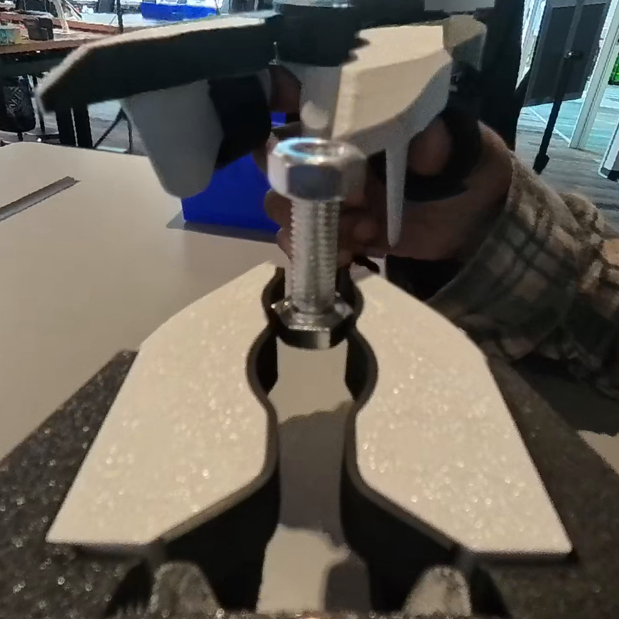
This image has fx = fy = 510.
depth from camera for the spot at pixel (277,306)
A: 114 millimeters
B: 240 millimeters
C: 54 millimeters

A

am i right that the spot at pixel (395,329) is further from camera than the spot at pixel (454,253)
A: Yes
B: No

B

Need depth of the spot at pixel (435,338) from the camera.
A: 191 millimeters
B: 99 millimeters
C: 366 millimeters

B

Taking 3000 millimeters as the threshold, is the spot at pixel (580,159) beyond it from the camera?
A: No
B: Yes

B

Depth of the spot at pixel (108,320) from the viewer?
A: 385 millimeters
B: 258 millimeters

A

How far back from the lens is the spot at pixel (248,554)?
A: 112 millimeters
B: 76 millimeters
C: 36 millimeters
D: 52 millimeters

B

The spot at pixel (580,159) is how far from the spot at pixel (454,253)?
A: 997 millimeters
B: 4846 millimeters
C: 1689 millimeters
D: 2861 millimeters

B

